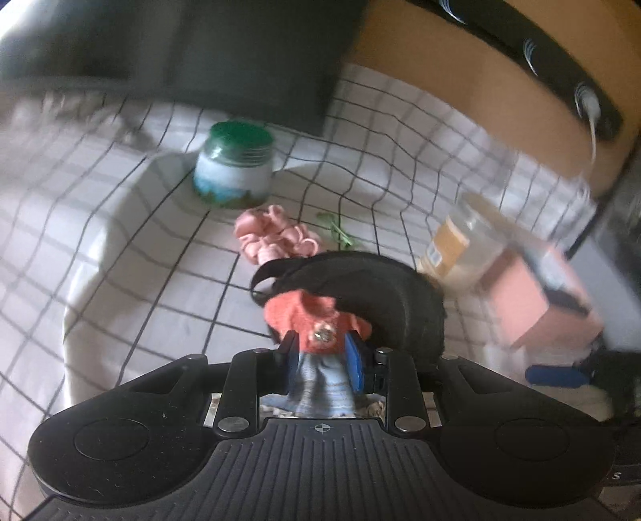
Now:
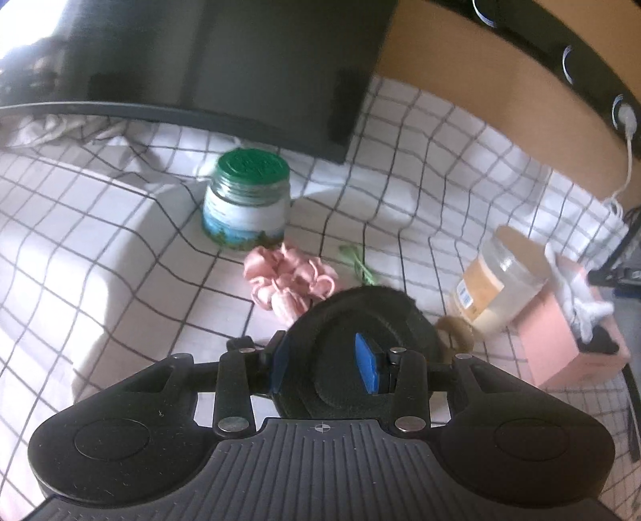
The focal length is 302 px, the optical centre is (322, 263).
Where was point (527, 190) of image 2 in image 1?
[494, 171]
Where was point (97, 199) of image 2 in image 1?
[96, 162]
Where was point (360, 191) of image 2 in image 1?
[336, 167]
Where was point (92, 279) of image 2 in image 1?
[91, 225]
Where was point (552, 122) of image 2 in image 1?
[517, 108]
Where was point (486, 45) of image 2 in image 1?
[454, 38]
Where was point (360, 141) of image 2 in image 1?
[337, 123]
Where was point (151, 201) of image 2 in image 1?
[147, 163]
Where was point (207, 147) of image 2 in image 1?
[197, 126]
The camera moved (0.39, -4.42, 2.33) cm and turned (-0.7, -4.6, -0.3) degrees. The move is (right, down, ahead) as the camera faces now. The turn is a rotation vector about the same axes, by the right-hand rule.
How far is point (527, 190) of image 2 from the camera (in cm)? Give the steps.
In image 1: (494, 171)
Lens distortion: too large to triangulate
Estimated depth: about 37.2 cm
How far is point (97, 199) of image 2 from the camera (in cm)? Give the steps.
In image 1: (96, 162)
Lens distortion: too large to triangulate
Estimated depth: about 21.1 cm
